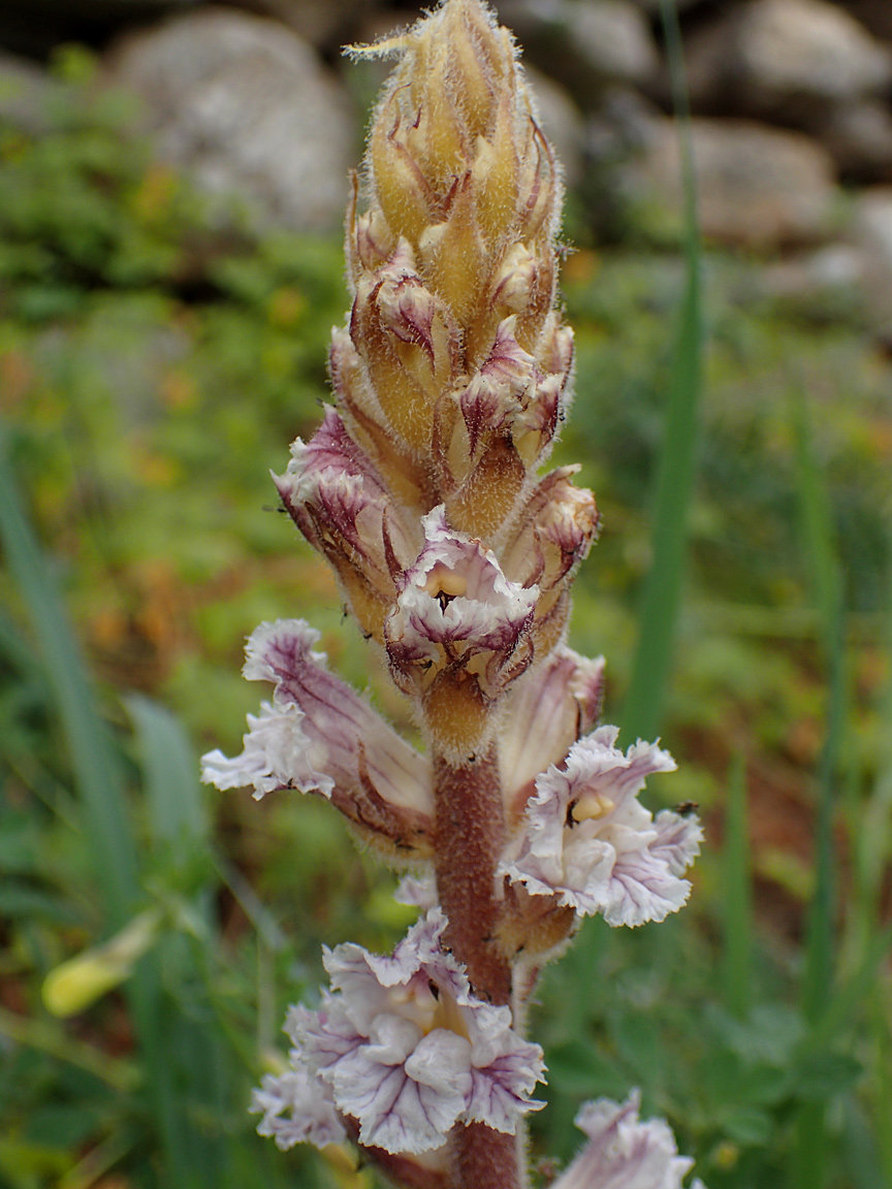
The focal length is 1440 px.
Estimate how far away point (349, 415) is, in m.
0.155
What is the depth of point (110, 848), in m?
0.220
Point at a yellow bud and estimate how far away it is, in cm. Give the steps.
Position in the image: (99, 967)
Edge pixels: (46, 1008), (161, 920)
Size in the image = √((161 − 46)² + (1008 − 920)²) = 145 px
True size ≈ 2.1 cm
Distance = focal length × true size ÷ size in the image = 1440 × 2.1 ÷ 145 = 20.9 cm
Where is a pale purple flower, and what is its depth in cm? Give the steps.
Position in the image: (414, 1045)
Edge pixels: (326, 968), (523, 1113)
Size in the image = √((523 − 326)² + (1113 − 968)²) = 245 px
True size ≈ 2.5 cm
Distance = focal length × true size ÷ size in the image = 1440 × 2.5 ÷ 245 = 14.7 cm
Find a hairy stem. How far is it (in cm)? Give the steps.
Position in the image: (472, 869)
Edge pixels: (463, 767), (482, 998)
Size in the image = √((482 − 463)² + (998 − 767)²) = 232 px
True size ≈ 2.5 cm
Distance = focal length × true size ÷ size in the image = 1440 × 2.5 ÷ 232 = 15.5 cm
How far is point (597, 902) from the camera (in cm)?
14.4
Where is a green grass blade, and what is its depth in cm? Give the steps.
Position in the image: (836, 712)
Edge pixels: (798, 393), (822, 1011)
Size in the image = √((822 − 798)² + (1011 − 393)²) = 618 px
True size ≈ 8.5 cm
Distance = focal length × true size ÷ size in the image = 1440 × 8.5 ÷ 618 = 19.8 cm
